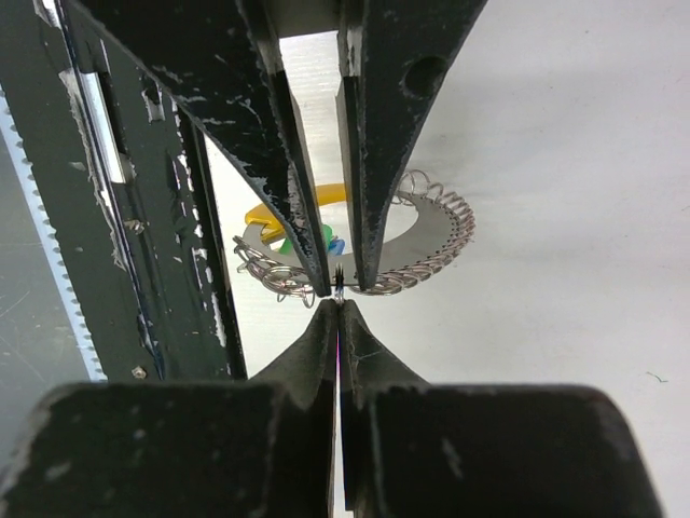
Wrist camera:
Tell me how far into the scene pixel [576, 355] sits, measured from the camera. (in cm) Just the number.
30.0
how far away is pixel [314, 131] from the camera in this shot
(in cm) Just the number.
26.0
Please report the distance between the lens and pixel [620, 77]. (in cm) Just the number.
23.1
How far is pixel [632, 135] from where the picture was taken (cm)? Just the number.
24.1
